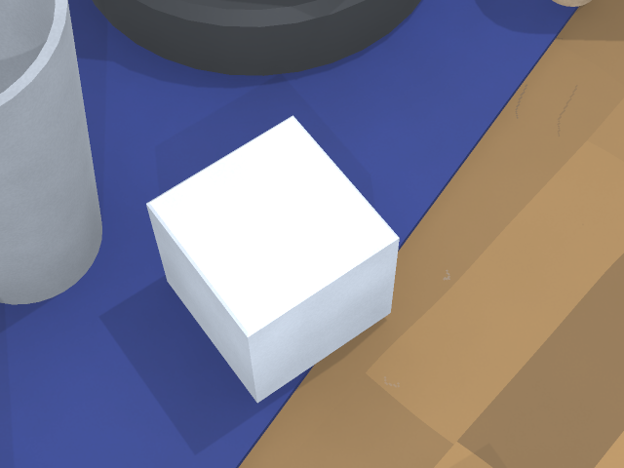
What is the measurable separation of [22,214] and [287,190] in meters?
0.074

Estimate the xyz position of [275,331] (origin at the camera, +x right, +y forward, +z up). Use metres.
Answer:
(-0.010, 0.315, -0.027)

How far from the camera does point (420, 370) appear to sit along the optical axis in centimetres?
35.9

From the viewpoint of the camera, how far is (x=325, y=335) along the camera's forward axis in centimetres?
34.3

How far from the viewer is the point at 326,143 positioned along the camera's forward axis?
1.301ft

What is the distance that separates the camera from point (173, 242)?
0.324 metres

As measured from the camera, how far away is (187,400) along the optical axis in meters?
0.352

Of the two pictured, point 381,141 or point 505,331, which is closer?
point 505,331

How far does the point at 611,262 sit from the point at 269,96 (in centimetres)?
13.1

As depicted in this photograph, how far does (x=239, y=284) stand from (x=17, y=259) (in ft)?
0.232

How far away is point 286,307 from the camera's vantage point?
310 mm

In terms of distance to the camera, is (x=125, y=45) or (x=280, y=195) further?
(x=125, y=45)

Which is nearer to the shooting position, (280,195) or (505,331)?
(280,195)

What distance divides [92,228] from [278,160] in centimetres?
6.8

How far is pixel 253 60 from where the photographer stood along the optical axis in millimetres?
399

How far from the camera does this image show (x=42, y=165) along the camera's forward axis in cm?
30.2

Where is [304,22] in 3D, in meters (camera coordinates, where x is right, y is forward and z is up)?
(-0.002, 0.384, 0.071)

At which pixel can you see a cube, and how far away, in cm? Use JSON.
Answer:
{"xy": [276, 255], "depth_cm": 31.7}
